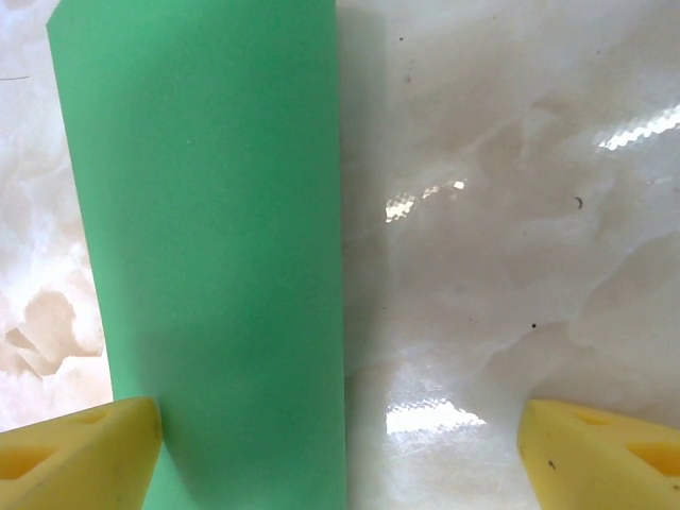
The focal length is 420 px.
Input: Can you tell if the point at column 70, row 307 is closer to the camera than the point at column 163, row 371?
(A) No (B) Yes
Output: A
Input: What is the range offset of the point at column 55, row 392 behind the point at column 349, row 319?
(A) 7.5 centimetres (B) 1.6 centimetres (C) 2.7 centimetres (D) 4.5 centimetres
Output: D
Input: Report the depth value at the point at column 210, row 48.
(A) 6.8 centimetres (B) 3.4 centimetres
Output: A
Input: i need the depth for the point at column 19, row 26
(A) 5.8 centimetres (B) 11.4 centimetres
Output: B
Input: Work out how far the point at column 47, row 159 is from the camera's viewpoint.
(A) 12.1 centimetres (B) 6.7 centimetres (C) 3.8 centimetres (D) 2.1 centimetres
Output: A
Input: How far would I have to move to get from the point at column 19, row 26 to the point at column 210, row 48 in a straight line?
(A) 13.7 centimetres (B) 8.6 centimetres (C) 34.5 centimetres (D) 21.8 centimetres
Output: B
